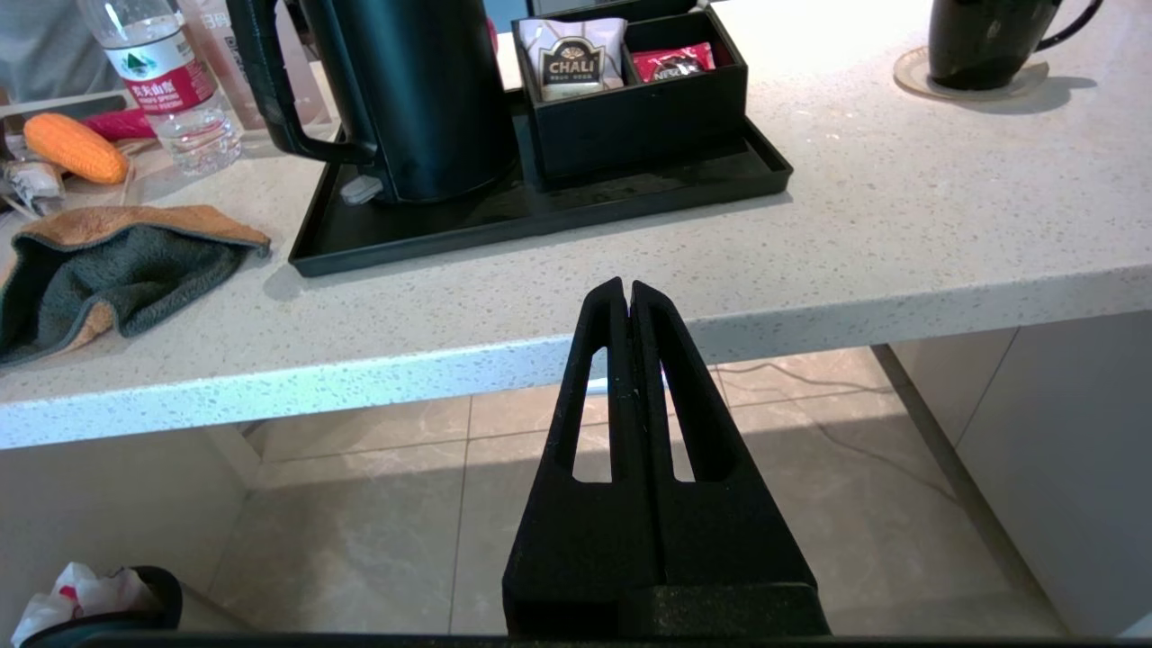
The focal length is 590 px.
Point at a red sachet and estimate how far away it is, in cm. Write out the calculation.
Pixel: (689, 64)
Edges: (637, 68), (712, 56)
Apparent size = √((712 − 637)² + (68 − 56)²) = 76 px
Actual size ≈ 6.4 cm
Distance = focal length × actual size ÷ apparent size = 590 × 6.4 ÷ 76 = 49.7 cm
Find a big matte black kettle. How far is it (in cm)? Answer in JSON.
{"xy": [406, 48], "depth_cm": 40.1}
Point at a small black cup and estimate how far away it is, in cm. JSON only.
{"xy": [985, 32], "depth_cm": 47.1}
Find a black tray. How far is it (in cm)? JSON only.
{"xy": [365, 235], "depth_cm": 45.2}
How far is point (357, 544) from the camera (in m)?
1.229
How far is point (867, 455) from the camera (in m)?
1.220
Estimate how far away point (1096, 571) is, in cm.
83.9
